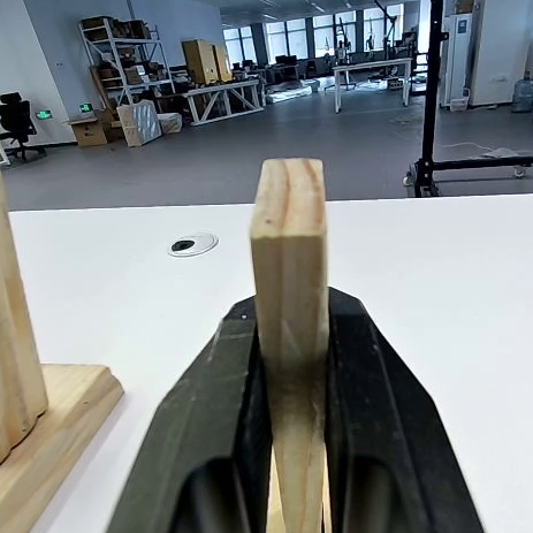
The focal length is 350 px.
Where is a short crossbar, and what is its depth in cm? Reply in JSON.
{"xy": [290, 241], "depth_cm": 5.8}
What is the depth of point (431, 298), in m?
0.268
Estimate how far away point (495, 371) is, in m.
0.207
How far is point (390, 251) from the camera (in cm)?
33.3
